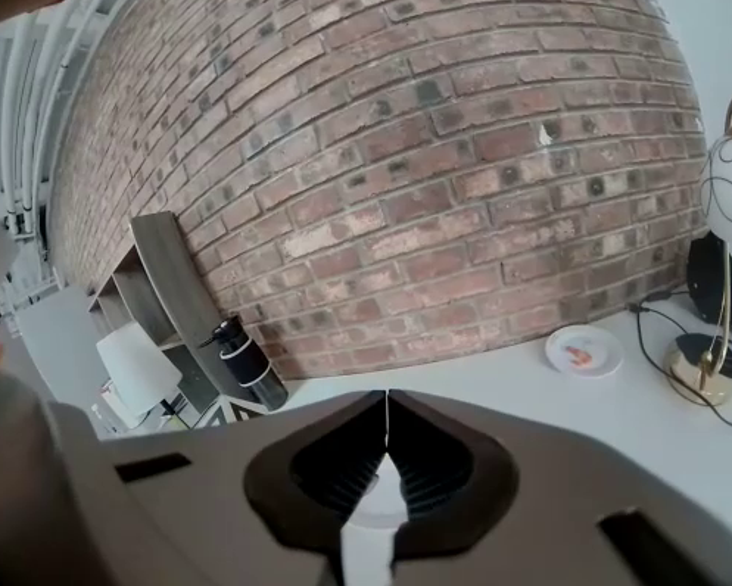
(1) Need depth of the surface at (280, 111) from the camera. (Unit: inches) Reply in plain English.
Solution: Relative to the camera, the surface at (280, 111) sits at a depth of 13.4 in.
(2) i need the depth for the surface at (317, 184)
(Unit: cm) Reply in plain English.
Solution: The range from the camera to the surface at (317, 184) is 38.5 cm.
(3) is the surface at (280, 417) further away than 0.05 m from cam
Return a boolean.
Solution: True
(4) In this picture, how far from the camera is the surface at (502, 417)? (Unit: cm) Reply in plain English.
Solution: The camera sees the surface at (502, 417) at a depth of 7.2 cm.
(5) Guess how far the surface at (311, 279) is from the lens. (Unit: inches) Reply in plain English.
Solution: The surface at (311, 279) sits 18.6 in from the camera.
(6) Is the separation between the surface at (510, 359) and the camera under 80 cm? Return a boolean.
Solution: True
